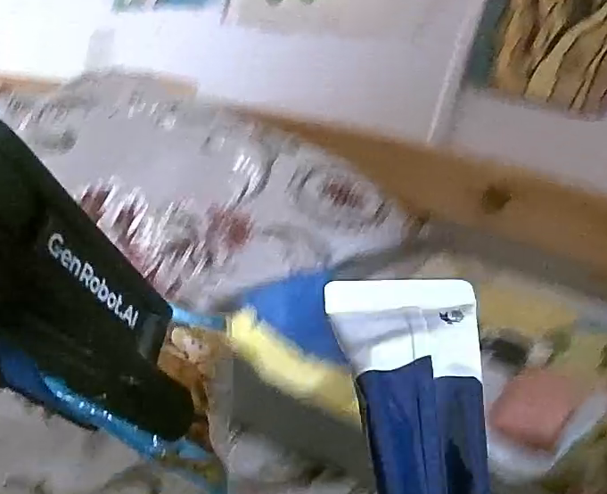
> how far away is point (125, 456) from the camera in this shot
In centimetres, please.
30.9 centimetres
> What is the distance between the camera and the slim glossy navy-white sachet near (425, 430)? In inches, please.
5.7 inches
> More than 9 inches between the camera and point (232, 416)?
Yes
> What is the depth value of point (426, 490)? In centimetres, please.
13.2 centimetres
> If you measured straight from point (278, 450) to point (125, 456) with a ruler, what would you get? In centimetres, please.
7.7 centimetres
